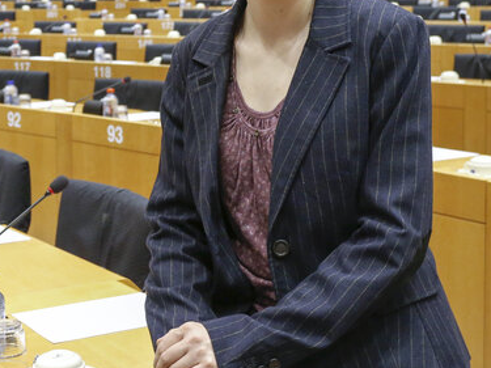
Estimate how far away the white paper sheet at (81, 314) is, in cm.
202.3
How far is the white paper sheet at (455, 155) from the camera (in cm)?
342.4
